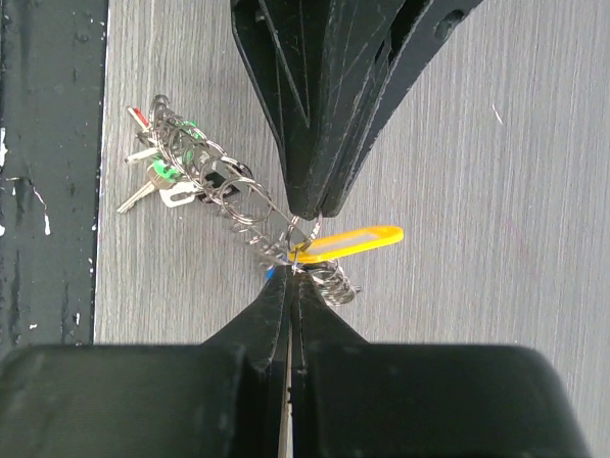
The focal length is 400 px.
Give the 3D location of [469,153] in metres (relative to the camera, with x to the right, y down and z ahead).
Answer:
(0.167, -0.077, 0.409)

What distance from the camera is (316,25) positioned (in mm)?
121

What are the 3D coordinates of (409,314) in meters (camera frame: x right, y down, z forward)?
(0.102, 0.084, 0.394)

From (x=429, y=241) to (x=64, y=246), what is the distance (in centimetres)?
31.6

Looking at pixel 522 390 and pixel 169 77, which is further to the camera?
pixel 169 77

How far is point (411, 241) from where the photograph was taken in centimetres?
38.9

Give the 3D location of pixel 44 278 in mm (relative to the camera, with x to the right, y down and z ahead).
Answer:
(-181, 34, 273)

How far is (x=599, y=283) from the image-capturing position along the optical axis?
0.503 m

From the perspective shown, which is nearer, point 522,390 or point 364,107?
point 522,390

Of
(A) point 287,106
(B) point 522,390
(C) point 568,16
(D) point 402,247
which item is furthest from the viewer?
(C) point 568,16

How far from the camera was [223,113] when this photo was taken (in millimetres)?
312

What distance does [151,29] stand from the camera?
0.288 m

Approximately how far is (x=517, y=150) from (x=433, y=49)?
0.375 meters

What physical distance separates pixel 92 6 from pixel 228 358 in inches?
12.56

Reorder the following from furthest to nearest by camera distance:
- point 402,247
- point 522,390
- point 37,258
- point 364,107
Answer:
point 402,247, point 37,258, point 364,107, point 522,390

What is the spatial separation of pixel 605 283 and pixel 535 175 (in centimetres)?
18.8

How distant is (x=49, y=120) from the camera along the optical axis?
0.268 m

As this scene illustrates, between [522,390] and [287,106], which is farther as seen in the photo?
[287,106]

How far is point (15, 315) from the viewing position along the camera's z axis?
0.879ft

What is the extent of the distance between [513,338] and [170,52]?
450 millimetres

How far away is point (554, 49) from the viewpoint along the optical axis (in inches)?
17.49

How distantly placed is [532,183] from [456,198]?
0.110m

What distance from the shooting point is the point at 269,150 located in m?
0.328
